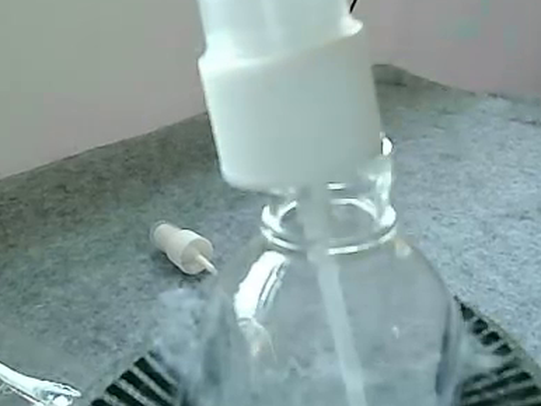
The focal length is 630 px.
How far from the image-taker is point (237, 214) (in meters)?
0.437

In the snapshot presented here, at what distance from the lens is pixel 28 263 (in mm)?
380

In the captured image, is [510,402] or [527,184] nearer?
[510,402]

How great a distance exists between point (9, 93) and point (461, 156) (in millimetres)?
360

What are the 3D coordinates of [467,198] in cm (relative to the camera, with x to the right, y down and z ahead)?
(14.3, -0.3, 46.6)

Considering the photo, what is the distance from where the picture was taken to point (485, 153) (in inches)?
21.33

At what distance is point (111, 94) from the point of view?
0.518 m

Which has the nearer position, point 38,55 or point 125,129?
point 38,55

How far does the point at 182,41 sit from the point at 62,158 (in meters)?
0.145

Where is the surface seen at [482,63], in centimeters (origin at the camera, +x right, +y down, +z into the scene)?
(29.7, -19.5, 90.4)

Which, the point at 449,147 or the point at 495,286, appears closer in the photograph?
the point at 495,286

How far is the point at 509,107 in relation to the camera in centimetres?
65.2

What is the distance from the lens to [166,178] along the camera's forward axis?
1.598 ft

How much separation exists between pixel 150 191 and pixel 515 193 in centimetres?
26.9

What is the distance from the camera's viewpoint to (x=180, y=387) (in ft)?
0.361

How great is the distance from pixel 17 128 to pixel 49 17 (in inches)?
3.31

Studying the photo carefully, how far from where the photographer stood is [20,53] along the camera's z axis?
0.453 metres

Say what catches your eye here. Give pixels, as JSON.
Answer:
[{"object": "glass", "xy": [327, 368]}]
